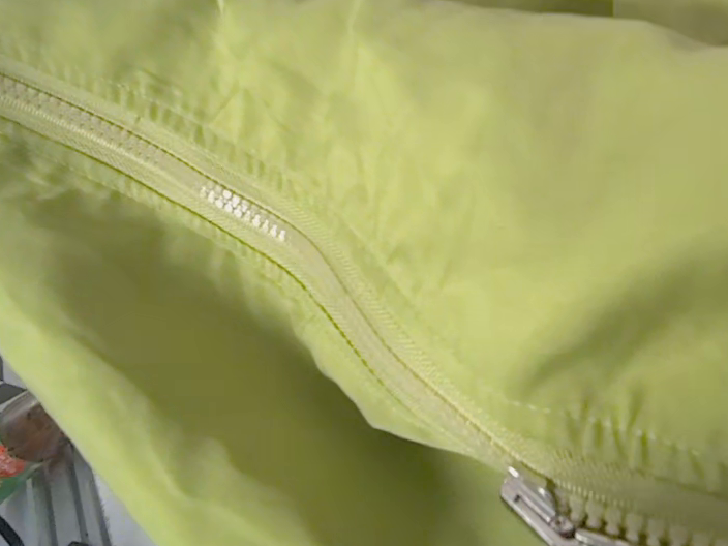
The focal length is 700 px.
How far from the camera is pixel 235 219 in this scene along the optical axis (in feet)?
0.670

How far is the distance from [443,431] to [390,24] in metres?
0.103

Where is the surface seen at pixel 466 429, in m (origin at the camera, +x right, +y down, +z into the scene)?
(0.023, 0.030, 0.146)

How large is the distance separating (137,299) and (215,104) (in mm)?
56

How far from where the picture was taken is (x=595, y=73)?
158 millimetres

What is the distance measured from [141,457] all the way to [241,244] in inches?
2.27

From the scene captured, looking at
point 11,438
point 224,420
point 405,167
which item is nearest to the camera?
point 405,167

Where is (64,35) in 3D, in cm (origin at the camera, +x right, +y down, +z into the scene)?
(-8.5, -6.6, 22.1)

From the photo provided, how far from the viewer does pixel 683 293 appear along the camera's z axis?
128mm

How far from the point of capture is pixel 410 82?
0.175m

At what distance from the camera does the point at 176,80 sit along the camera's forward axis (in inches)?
8.25

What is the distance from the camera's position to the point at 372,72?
0.603 ft

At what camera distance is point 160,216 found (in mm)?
217

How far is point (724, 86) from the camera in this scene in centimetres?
14.2

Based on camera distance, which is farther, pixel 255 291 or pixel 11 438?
pixel 11 438

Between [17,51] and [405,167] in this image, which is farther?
[17,51]

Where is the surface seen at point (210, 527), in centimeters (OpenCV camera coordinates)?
(-3.6, 6.0, 19.5)

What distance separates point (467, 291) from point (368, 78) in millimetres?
65

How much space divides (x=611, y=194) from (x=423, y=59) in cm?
6.3

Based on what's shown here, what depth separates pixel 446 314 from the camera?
154 millimetres

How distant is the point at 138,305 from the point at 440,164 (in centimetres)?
9.9

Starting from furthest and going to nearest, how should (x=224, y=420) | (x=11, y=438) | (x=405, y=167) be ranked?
(x=11, y=438)
(x=224, y=420)
(x=405, y=167)
